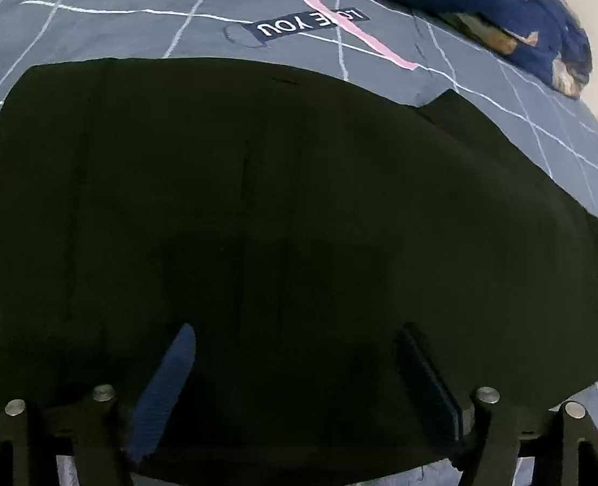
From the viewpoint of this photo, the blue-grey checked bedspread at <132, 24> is 19.0 centimetres away.
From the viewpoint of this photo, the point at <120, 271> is 10.9 centimetres away.
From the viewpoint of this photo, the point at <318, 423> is 11.9 centimetres away.
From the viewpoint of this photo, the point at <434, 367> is 8.4 centimetres away.
